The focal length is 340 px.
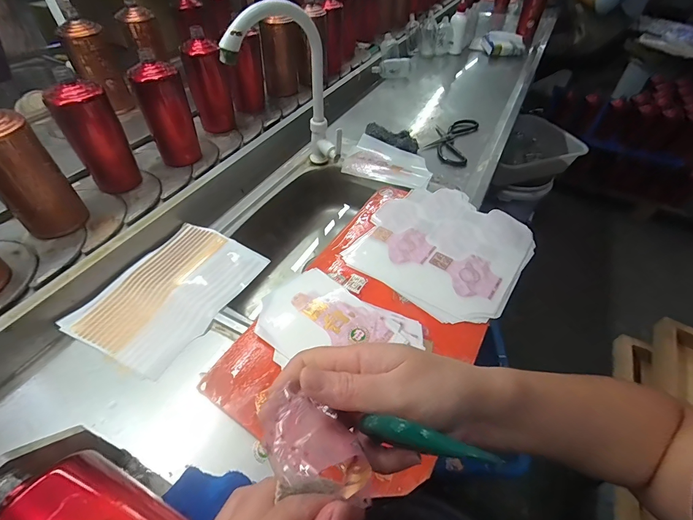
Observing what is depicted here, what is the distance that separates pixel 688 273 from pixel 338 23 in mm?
1278

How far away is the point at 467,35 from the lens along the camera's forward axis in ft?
3.754

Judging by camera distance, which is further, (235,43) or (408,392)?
(235,43)

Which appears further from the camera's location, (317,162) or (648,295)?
(648,295)

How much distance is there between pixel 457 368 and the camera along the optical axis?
22.3 centimetres

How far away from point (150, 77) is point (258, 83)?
28.3 cm

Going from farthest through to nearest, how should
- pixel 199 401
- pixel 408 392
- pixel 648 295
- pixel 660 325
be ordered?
pixel 648 295, pixel 660 325, pixel 199 401, pixel 408 392

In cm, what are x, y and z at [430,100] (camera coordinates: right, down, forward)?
(22.8, -43.0, 92.8)

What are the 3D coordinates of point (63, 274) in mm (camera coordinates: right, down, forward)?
(-406, 21, 492)

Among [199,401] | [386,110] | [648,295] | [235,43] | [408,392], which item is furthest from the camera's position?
[648,295]

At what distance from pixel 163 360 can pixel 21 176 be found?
31.7 centimetres

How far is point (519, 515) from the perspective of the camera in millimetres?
894

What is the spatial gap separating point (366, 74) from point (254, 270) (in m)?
0.741

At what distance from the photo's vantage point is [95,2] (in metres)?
0.900

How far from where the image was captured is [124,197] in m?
0.611

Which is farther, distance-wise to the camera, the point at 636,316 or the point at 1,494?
the point at 636,316

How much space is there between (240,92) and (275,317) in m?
0.608

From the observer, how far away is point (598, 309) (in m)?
1.460

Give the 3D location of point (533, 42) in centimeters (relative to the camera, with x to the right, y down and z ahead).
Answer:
(66.1, -77.2, 121.4)

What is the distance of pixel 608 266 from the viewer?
1382mm

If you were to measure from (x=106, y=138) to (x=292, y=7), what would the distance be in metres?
0.361

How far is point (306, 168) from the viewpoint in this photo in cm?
74.5

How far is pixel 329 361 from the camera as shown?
225 mm
